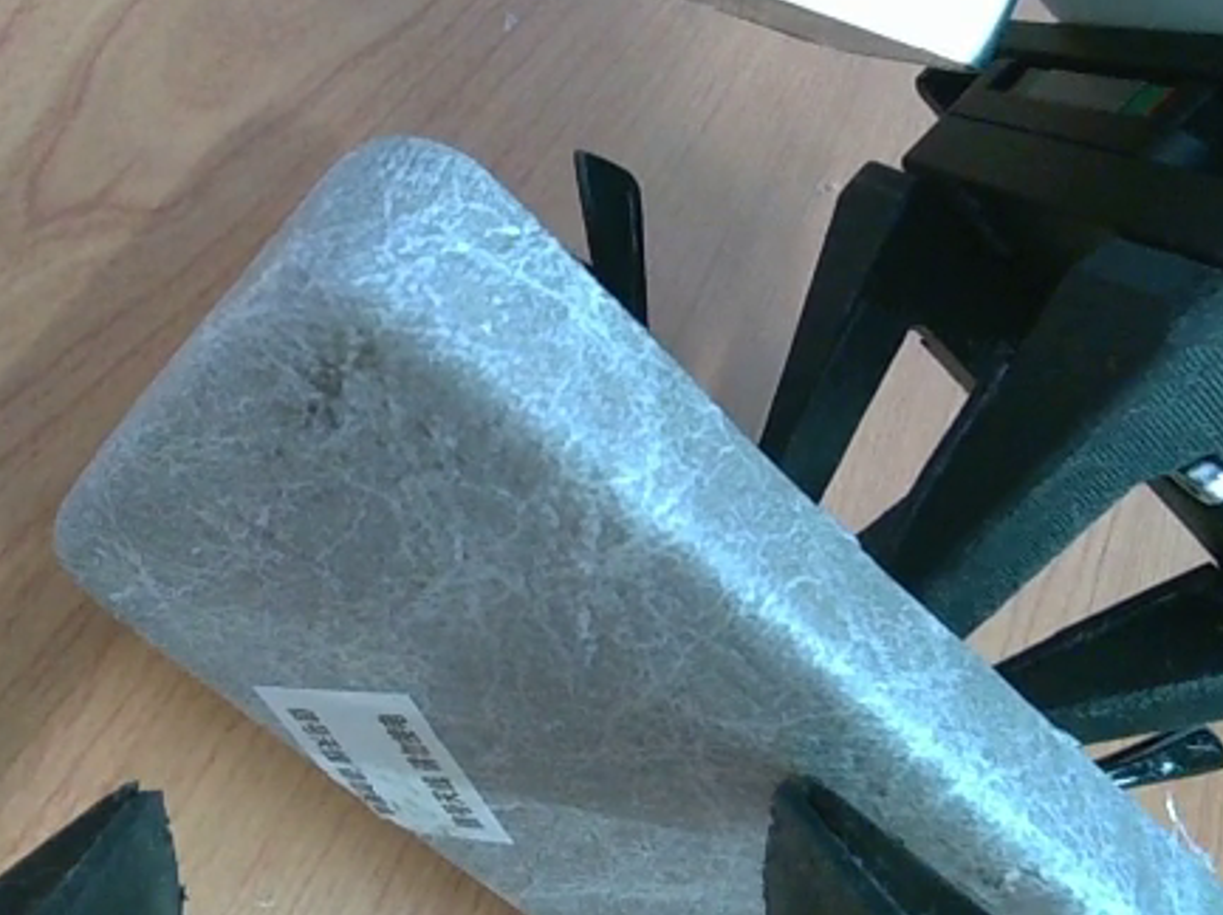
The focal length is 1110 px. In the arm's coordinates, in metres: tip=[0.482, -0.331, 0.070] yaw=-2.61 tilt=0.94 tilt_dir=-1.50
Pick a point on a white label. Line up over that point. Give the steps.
White label: at (371, 741)
Going straight down, the gripper lands at: (245, 871)
Offset right in the image: about 0.001 m
Offset up in the image: about 0.012 m
Image right, in the arm's axes = (cos(yaw), sin(yaw)) = (cos(-2.61), sin(-2.61)) = (-0.862, -0.507)
Image up, in the arm's axes = (-sin(yaw), cos(yaw)) = (0.507, -0.862)
Move = offset right * image right + offset up * image up = 0.001 * (-0.862, -0.507) + 0.012 * (0.507, -0.862) = (0.005, -0.011) m
New position = tip + move = (0.482, -0.331) + (0.005, -0.011) = (0.487, -0.342) m
Distance to move = sqrt(0.005^2 + (-0.011)^2) = 0.012 m
Lined up before the move (within 0.02 m)? 0.012 < 0.02, so yes
